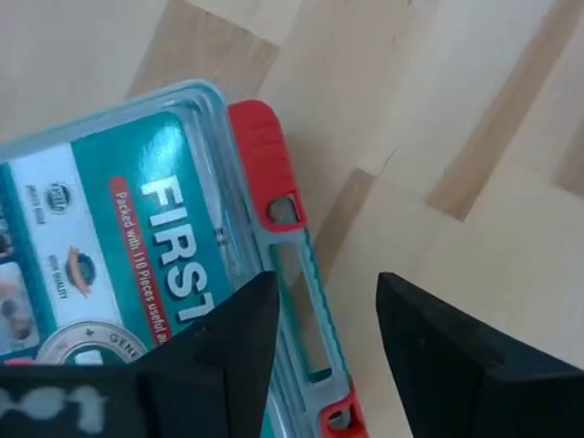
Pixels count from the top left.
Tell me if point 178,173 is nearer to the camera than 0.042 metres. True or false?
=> false
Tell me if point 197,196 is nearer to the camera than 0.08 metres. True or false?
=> false
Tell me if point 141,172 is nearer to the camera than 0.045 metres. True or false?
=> false
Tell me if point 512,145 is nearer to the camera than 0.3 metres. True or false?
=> true
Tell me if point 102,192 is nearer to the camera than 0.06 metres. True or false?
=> false
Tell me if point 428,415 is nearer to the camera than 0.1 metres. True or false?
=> true
